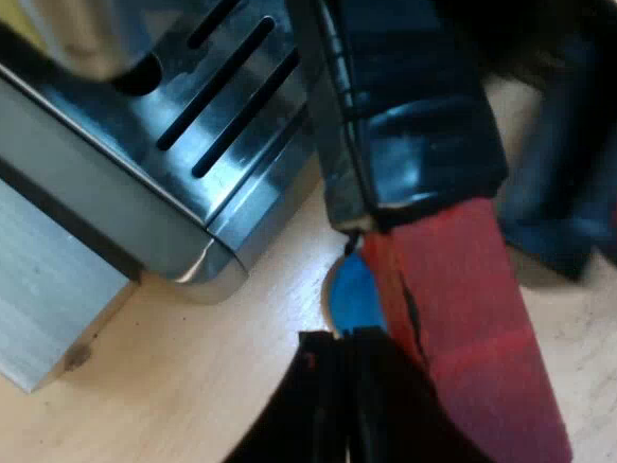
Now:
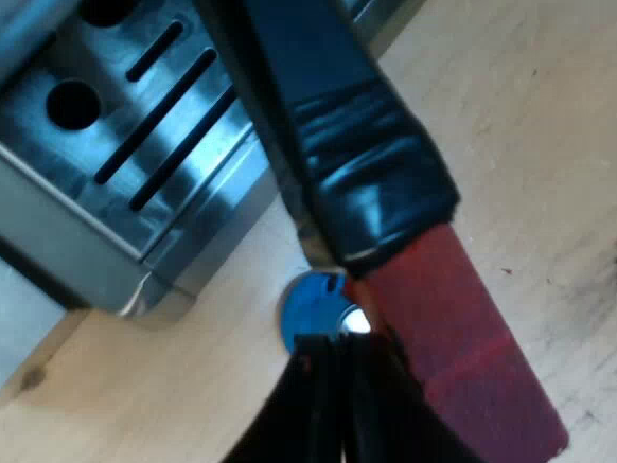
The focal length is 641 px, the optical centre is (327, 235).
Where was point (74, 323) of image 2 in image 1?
[123, 299]
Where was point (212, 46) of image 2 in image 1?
[270, 15]
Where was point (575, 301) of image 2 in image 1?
[612, 281]
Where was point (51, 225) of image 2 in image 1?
[112, 192]
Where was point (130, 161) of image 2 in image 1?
[191, 130]
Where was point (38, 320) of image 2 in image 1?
[101, 288]
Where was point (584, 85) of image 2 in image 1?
hidden
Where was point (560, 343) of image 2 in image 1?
[599, 323]
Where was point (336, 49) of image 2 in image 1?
moved
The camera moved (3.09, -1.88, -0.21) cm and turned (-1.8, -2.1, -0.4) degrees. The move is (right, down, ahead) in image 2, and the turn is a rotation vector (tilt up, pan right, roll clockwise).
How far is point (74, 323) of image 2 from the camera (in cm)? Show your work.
Match in image 1: (123, 299)
Lens distortion: small
With the camera's turn undone = (123, 299) rotated by (1.8, 2.1, 0.4) degrees = (149, 277)
Disparity in x = 149 - 74 = 75 px
Pixels from centre = 149 - 327 = -178 px
Depth = (focal length × move right - pixels from centre × move ahead) / disparity = (641 × 3.09 - (-178) × (-0.21)) / 75 = (1980.69 - 37.38) / 75 = 1943.31 / 75 = 25.9 cm
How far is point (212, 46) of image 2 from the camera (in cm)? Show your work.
Match in image 1: (270, 15)
Lens distortion: small
With the camera's turn undone = (270, 15) rotated by (1.8, 2.1, 0.4) degrees = (295, -7)
Disparity in x = 295 - 212 = 83 px
Pixels from centre = 295 - 327 = -32 px
Depth = (focal length × move right - pixels from centre × move ahead) / disparity = (641 × 3.09 - (-32) × (-0.21)) / 83 = (1980.69 - 6.72) / 83 = 1973.97 / 83 = 23.8 cm
